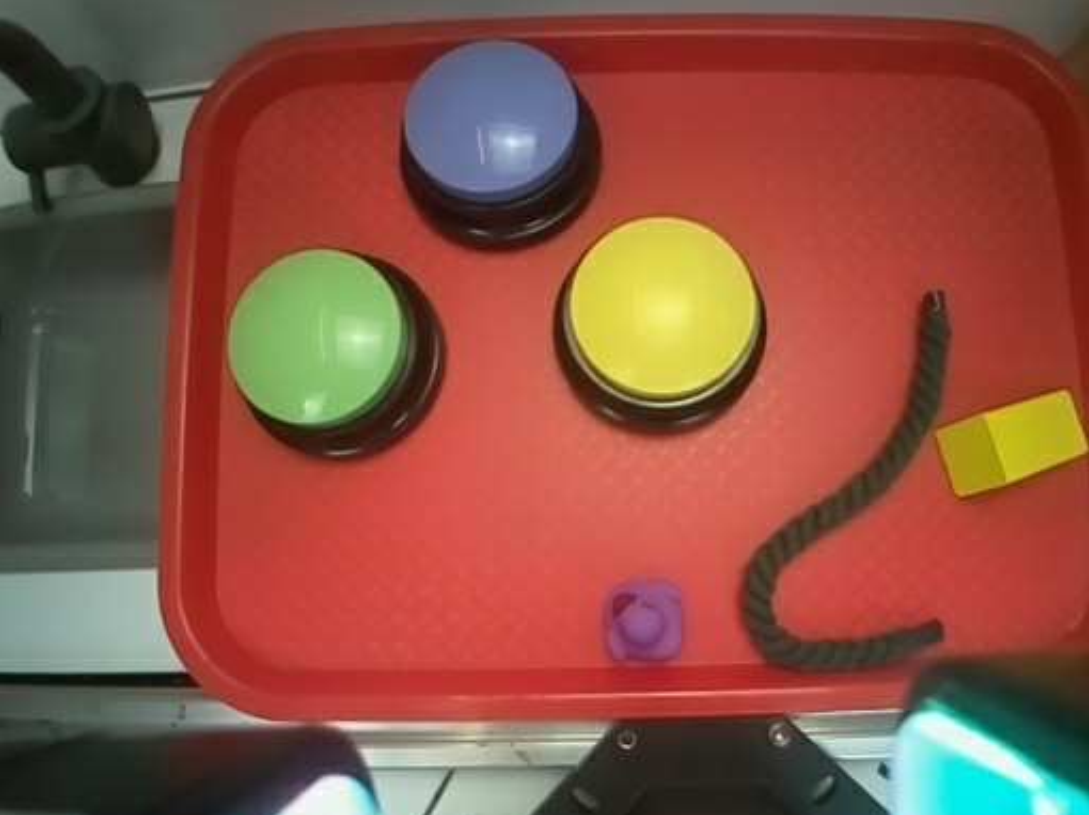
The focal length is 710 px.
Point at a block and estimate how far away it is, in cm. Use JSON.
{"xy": [1011, 444], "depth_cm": 29.5}
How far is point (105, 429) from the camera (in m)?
0.311
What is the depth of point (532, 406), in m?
0.308
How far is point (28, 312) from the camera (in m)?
0.314
